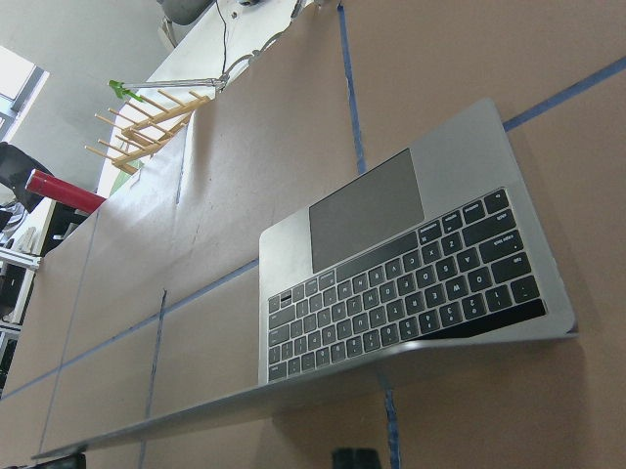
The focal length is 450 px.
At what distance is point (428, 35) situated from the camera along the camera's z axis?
1.592ft

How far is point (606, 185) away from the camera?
0.996 feet

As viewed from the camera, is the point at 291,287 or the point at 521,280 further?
the point at 291,287

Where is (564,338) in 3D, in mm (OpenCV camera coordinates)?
(159, 67, 287)

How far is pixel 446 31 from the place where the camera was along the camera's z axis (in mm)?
469

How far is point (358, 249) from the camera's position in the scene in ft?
1.422

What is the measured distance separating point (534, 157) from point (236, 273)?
37.5cm

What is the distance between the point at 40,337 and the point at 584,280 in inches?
45.84

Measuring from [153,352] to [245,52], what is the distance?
73.4cm

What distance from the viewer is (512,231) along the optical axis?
1.084ft

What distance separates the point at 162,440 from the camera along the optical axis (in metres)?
0.564

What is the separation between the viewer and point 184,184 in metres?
0.804

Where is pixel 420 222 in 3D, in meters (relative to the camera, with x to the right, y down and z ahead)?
(0.092, -0.009, 0.392)

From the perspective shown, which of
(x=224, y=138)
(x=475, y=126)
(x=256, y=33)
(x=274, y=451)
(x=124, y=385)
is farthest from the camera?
(x=256, y=33)

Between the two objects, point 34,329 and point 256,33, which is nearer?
point 256,33

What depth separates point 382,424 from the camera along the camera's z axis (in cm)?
35.7

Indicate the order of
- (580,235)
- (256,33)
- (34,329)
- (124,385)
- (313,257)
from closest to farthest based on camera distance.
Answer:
(580,235) → (313,257) → (124,385) → (256,33) → (34,329)

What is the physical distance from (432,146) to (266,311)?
247 mm

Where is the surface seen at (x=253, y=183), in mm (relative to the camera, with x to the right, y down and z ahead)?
(-85, -70, 633)

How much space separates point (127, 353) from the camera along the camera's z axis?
2.365ft

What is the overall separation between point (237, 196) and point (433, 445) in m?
0.436

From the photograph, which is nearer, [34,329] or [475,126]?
[475,126]

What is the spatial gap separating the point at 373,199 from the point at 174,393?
0.367m
